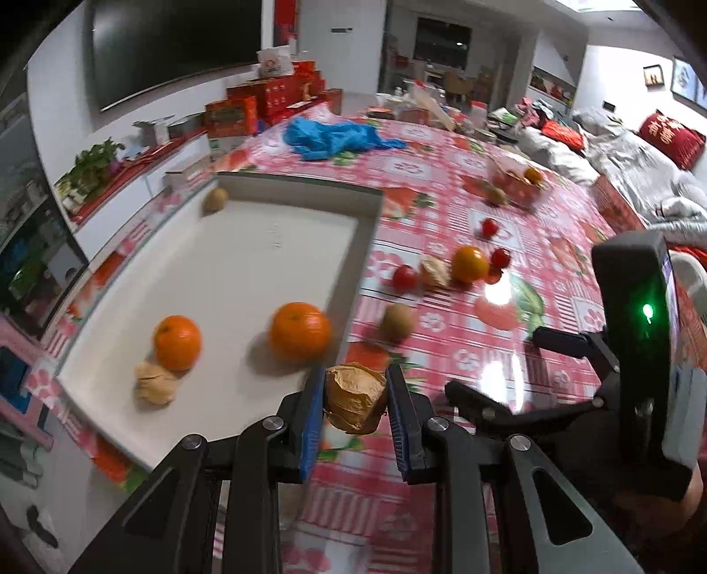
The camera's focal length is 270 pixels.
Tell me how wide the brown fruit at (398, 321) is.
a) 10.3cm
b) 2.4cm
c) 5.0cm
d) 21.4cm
b) 2.4cm
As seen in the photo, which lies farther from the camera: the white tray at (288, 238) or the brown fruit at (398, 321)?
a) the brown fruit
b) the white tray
b) the white tray
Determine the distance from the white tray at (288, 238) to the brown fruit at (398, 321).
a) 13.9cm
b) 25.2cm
a) 13.9cm
